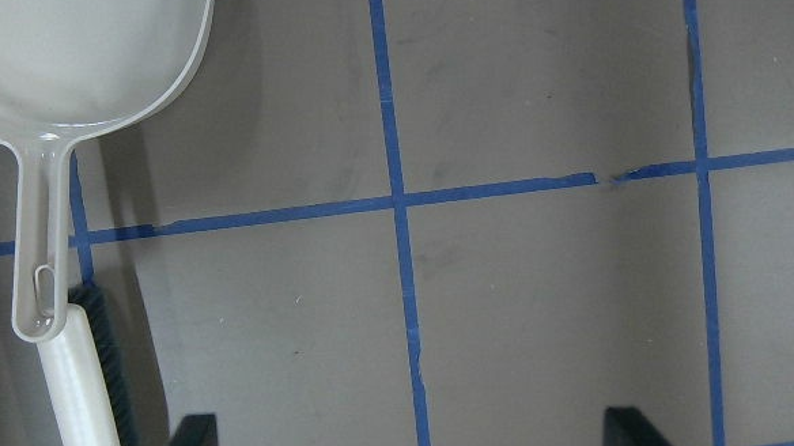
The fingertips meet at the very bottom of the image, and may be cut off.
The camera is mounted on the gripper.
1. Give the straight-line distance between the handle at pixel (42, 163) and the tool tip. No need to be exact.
roughly 34 centimeters
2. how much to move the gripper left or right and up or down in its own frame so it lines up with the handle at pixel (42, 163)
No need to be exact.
left by 22 centimeters, up by 5 centimeters
